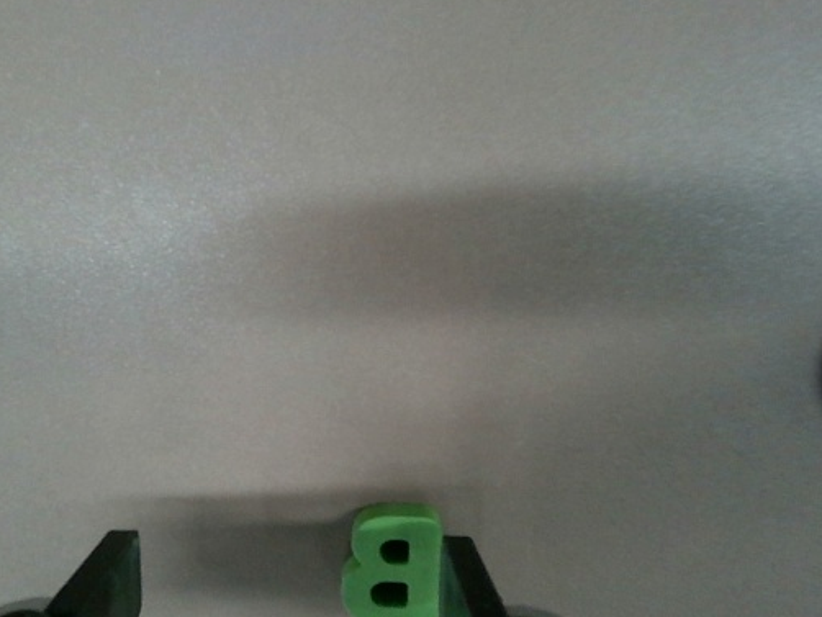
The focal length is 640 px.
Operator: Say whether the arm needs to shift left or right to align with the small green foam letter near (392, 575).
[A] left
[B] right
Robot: [B]
